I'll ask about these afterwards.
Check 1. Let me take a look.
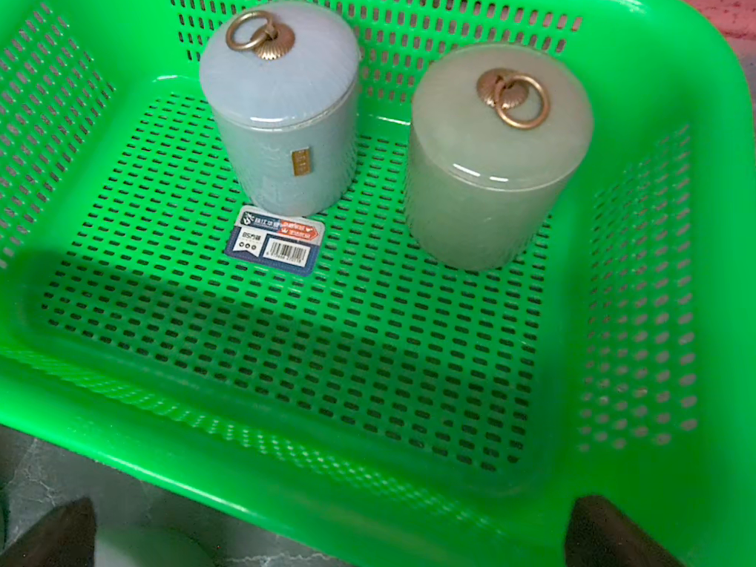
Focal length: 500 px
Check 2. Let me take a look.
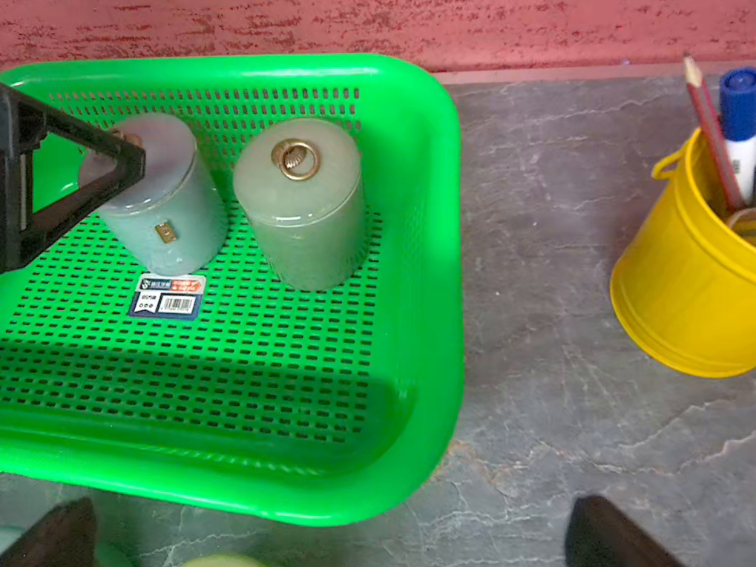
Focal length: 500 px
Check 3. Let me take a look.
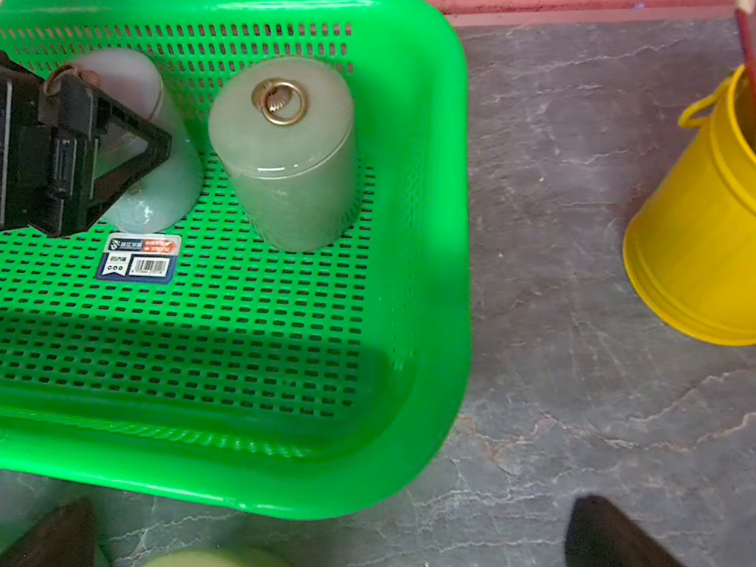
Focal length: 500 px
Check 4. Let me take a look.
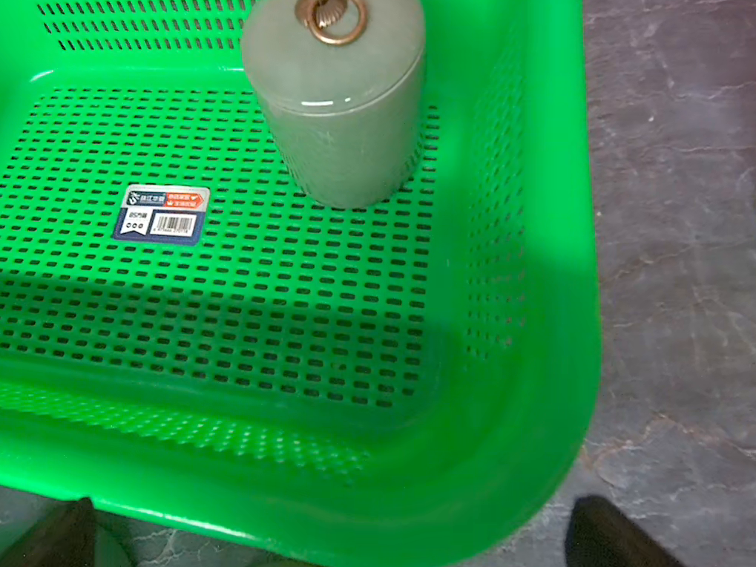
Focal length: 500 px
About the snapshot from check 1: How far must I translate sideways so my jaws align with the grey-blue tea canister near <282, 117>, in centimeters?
left by 2.0 centimetres
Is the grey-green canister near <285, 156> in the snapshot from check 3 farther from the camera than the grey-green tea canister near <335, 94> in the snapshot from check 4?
yep
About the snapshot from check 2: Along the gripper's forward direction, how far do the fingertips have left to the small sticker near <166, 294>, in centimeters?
about 25.7 centimetres
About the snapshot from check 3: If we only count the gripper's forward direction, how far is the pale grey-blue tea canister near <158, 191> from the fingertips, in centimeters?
about 23.1 centimetres
